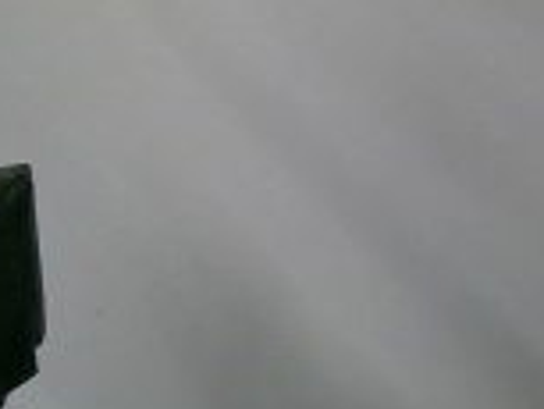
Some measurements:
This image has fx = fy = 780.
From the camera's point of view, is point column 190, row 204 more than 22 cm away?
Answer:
No.
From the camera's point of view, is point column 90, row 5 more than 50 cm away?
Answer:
No.
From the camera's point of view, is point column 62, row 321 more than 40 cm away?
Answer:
No.
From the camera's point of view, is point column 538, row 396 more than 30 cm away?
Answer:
No.
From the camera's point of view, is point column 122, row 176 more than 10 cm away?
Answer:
Yes.
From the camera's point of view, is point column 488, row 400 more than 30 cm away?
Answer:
No.
